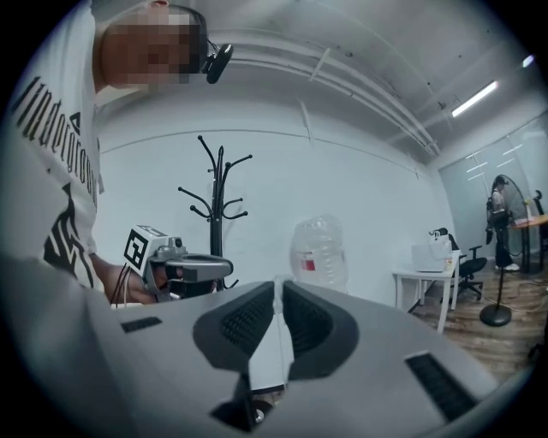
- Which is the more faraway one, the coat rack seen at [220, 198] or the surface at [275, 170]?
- the surface at [275, 170]
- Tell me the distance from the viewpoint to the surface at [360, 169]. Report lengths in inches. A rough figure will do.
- 46in
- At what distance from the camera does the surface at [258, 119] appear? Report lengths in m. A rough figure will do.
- 1.04m
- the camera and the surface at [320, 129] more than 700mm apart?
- yes
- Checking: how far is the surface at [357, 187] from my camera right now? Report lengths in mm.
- 1106mm
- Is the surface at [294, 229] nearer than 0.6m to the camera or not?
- no
